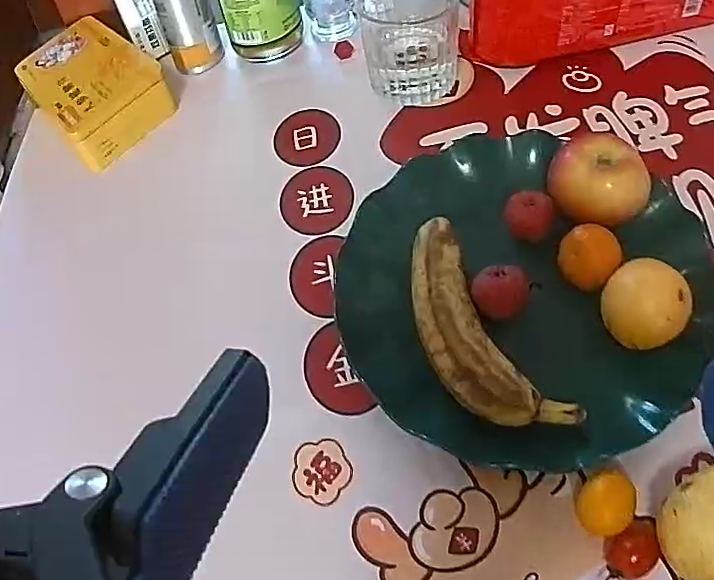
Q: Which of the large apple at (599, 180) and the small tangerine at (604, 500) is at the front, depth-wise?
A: The small tangerine.
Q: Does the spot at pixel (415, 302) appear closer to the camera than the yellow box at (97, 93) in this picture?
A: Yes.
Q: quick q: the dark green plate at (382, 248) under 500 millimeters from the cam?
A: Yes.
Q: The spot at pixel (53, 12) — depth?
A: 1807 millimeters.
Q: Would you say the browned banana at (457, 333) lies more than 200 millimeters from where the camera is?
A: Yes.
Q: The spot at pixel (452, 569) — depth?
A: 306 millimeters.
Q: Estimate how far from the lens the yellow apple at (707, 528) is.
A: 240 millimeters.
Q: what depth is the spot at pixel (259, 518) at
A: 338 millimeters.
